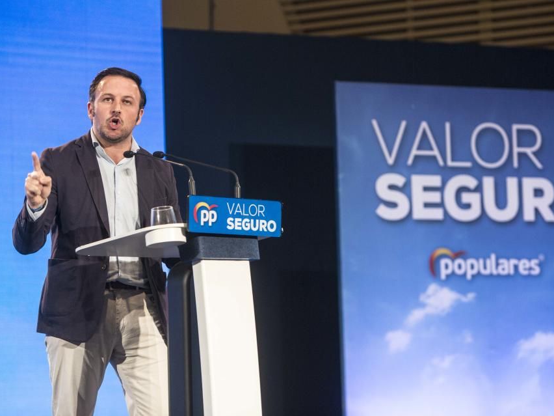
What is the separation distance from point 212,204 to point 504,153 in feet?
21.7

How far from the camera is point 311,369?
10045mm

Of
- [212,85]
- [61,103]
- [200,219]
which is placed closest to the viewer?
[200,219]

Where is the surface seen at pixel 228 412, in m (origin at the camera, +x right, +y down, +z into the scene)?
(-0.13, 0.56, 4.28)

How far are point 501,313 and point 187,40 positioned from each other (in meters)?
2.77

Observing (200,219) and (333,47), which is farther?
(333,47)

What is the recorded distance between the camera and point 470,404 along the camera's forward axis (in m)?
10.2

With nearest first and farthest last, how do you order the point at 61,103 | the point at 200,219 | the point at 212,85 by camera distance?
1. the point at 200,219
2. the point at 61,103
3. the point at 212,85

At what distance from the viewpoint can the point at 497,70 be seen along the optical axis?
11112 millimetres

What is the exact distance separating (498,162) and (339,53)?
134 centimetres

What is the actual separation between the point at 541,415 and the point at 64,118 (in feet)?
12.8

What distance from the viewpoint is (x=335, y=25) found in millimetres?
12777

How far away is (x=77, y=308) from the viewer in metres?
5.46

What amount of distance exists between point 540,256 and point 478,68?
1.44m

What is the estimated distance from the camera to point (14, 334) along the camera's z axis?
8.26 m

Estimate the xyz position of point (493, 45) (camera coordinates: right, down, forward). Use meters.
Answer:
(1.55, -1.16, 11.11)

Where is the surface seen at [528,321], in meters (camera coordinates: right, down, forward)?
(1.70, 0.76, 10.47)

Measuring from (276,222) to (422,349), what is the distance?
5.67 m

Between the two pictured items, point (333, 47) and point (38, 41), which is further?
point (333, 47)

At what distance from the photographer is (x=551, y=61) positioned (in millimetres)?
11288

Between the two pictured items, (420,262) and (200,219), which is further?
(420,262)

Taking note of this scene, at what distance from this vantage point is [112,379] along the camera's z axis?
8446mm

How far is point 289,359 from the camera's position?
32.7ft
